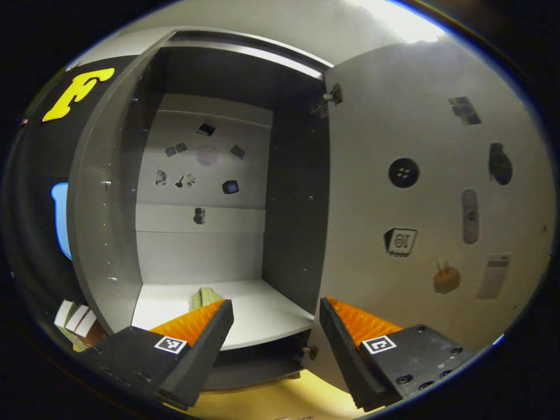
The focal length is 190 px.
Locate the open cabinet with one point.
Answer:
(108, 192)

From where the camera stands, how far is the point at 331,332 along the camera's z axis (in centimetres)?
9.7

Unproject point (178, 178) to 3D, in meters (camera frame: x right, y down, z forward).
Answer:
(-0.257, -0.091, 0.420)

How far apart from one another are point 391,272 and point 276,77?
467 millimetres

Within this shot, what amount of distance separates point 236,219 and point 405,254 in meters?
0.421

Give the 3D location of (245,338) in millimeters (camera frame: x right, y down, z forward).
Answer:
(-56, 242, 237)

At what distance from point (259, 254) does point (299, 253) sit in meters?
0.198

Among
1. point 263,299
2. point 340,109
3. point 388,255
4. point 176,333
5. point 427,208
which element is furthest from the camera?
point 263,299

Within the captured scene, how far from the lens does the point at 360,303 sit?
0.219 meters

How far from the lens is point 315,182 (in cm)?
34.2

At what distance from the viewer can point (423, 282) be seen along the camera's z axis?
0.148m

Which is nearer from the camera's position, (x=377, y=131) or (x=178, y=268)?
(x=377, y=131)

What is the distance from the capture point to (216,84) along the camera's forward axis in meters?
0.355

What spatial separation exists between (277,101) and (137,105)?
15.26 inches

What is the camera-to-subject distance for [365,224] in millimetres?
231

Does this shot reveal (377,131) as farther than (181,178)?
No

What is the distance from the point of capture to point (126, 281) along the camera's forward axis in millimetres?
236

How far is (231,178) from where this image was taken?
1.624 ft
